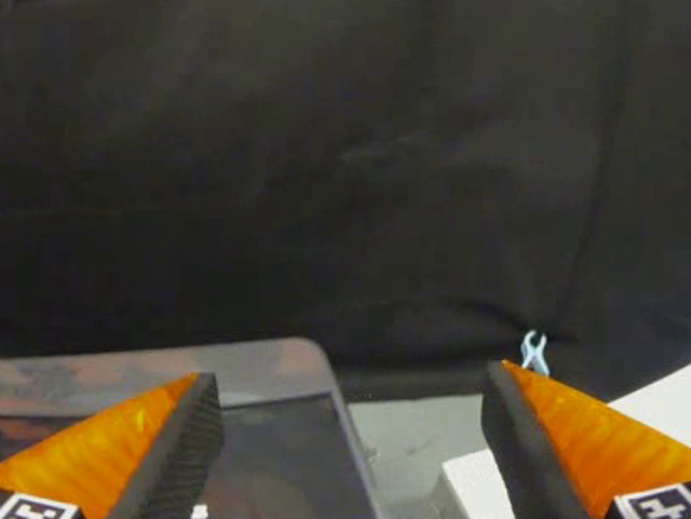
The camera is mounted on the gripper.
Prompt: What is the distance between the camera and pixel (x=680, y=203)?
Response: about 90.8 centimetres

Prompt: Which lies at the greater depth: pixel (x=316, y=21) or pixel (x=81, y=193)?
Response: pixel (x=81, y=193)

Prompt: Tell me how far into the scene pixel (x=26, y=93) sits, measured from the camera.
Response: about 71.2 centimetres

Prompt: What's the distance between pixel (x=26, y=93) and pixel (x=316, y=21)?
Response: about 48.3 centimetres

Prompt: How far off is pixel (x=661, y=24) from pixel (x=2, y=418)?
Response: about 112.3 centimetres

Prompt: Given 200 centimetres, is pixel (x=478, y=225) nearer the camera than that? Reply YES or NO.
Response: YES

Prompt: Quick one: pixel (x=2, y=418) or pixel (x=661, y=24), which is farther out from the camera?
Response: pixel (x=661, y=24)

